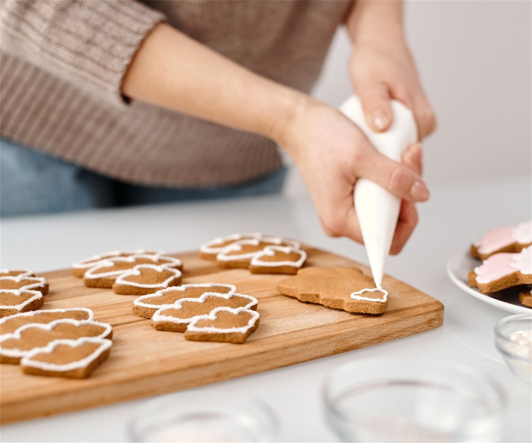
> In this picture, how far from the camera is the glass bowl at column 412, row 401 (millimeters)? No need to be exact.
562 millimeters.
> What's the depth to the piping bag at column 373, row 194 (millimeters)? No need to be exact.
791 millimeters.
> How far off is the point at column 177, row 127 from whoever took this picture (millimeters)? No need to be exact.
1134 millimeters.
> I'd like to know the distance between the glass bowl at column 412, row 401 and the piping bag at column 373, row 194. [millimeters] No need to be exact.
269 millimeters.
> Under 500 millimeters from the camera, the point at column 99, row 2? (Y/N)
N.
> How far is the point at column 52, row 36 from the point at column 177, row 127 (millimeters)? No need to be exact.
276 millimeters.
